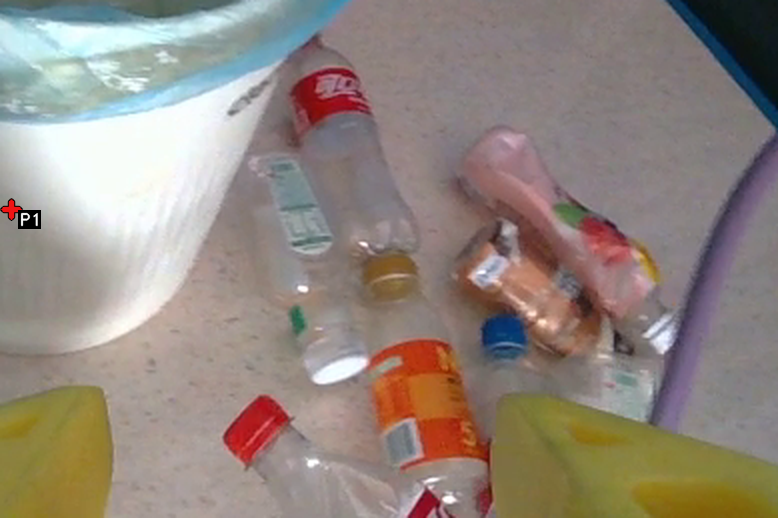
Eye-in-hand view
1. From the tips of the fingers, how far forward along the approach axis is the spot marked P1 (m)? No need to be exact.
0.22
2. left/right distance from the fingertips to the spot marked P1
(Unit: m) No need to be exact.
left: 0.12
